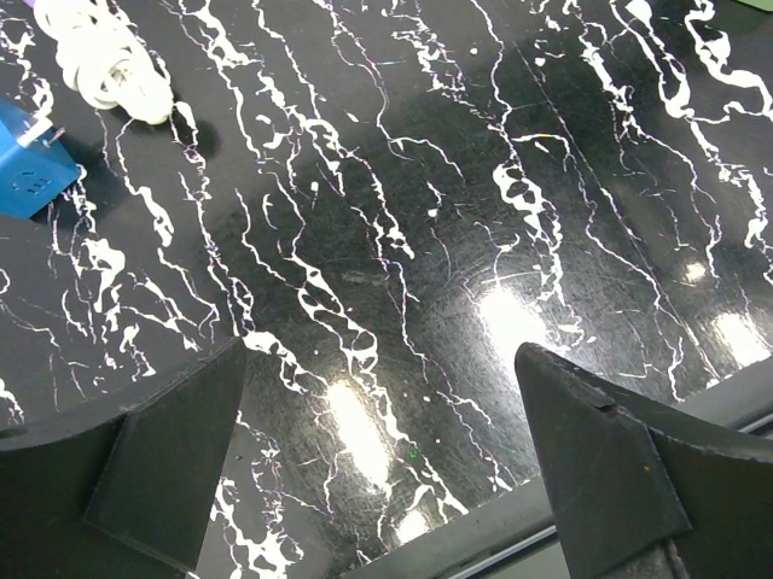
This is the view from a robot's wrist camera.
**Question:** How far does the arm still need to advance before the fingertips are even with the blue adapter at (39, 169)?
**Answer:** approximately 0.205 m

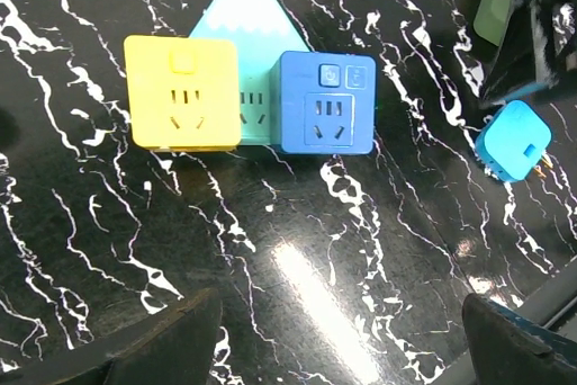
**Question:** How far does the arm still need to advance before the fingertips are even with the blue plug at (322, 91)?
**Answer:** approximately 0.160 m

